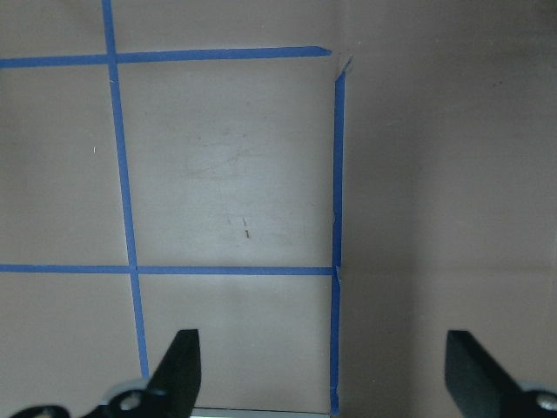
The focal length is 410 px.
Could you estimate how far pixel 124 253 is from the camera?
0.477 metres

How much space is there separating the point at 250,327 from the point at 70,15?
393 millimetres

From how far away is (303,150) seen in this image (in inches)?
17.09

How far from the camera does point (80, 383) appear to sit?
52.6cm

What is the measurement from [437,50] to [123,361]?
511mm

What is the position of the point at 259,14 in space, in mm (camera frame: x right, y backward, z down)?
(-26, -404, -193)

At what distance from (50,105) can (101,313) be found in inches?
9.78

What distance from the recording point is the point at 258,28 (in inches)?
16.02

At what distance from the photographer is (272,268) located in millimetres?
467

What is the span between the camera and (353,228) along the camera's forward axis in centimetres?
45.1

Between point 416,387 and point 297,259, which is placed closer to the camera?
point 297,259

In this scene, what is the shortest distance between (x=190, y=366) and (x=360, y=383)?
0.431 meters

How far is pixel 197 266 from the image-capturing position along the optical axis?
0.474 meters

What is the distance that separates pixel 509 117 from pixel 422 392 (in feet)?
1.095

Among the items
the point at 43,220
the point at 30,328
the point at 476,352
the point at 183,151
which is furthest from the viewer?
the point at 30,328

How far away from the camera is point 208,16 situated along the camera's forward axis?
0.407 m

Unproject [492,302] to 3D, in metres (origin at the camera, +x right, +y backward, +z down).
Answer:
(0.235, -0.462, 0.107)

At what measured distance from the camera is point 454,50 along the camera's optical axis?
401 mm

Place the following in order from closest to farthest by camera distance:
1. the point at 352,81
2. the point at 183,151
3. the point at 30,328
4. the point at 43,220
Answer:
the point at 352,81 → the point at 183,151 → the point at 43,220 → the point at 30,328

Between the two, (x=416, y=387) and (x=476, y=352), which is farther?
(x=416, y=387)

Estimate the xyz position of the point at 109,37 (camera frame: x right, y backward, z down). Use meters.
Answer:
(-0.182, -0.418, -0.176)

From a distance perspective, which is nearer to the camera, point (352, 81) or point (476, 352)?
point (476, 352)

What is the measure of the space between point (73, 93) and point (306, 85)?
250 mm
